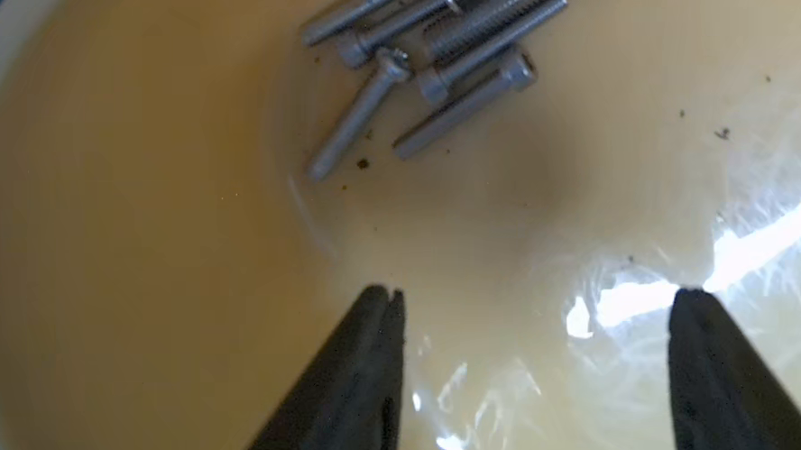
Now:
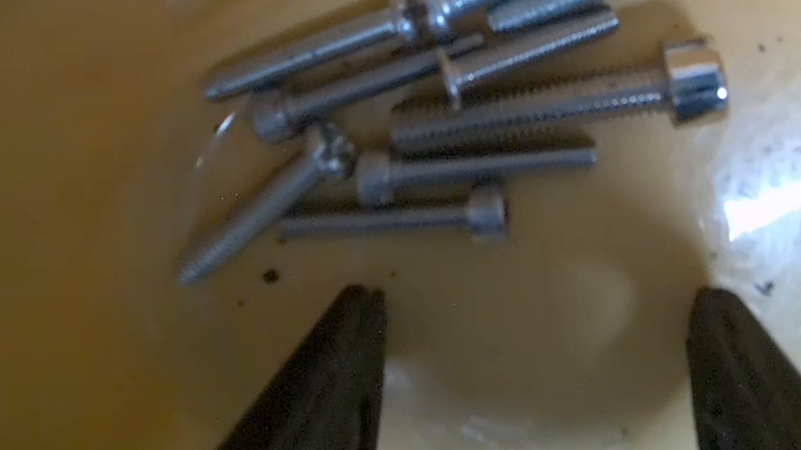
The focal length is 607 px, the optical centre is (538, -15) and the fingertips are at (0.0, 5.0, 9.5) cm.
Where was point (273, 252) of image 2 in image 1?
[363, 146]
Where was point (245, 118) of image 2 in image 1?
[334, 52]
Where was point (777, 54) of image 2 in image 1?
out of view
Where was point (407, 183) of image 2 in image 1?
[455, 79]
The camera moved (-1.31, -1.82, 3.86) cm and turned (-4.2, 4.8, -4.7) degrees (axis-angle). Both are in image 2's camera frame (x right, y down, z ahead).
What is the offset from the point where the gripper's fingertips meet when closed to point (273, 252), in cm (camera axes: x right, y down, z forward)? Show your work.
Match in image 1: (363, 146)
Lens distortion: small
With the camera's turn undone = (363, 146) rotated by (4.2, -4.8, 4.7) degrees = (299, 86)
Parallax in y = 86 − 252 = -166 px
Pixels from centre = 86 − (-15) = 101 px
Depth = (focal length × move down − pixels from centre × move ahead) / parallax = (607 × (-1.82) − 101 × 3.86) / (-166) = (-1104.74 − 389.86) / (-166) = -1494.6 / (-166) = 9.0 cm
Right of the camera ≈ -3.9 cm
Down from the camera ≈ 3.7 cm
From the fingertips = (right, down, depth) − fingertips = (-3.9, 3.7, 9.0) − (0.0, 5.0, 9.5) = (-3.9, -1.3, -0.5) cm
Would closing now pinch that exact spot? maybe
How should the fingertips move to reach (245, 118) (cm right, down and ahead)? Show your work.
Match in image 1: (334, 52)
Lens distortion: small
With the camera's turn undone = (334, 52) rotated by (4.2, -4.8, 4.7) degrees = (274, -11)
Parallax in y = -11 − 118 = -129 px
Pixels from centre = -11 − (-15) = 4 px
Depth = (focal length × move down − pixels from centre × move ahead) / parallax = (607 × (-1.82) − 4 × 3.86) / (-129) = (-1104.74 − 15.44) / (-129) = -1120.18 / (-129) = 8.7 cm
Right of the camera = (x − centre x) × depth / focal length = (245 − 538) × 8.7 / 607 = -4.2 cm
Down from the camera = (y − centre y) × depth / focal length = (118 − (-15)) × 8.7 / 607 = 1.9 cm
From the fingertips = (right, down, depth) − fingertips = (-4.2, 1.9, 8.7) − (0.0, 5.0, 9.5) = (-4.2, -3.1, -0.8) cm
Would closing now pinch that exact spot? no
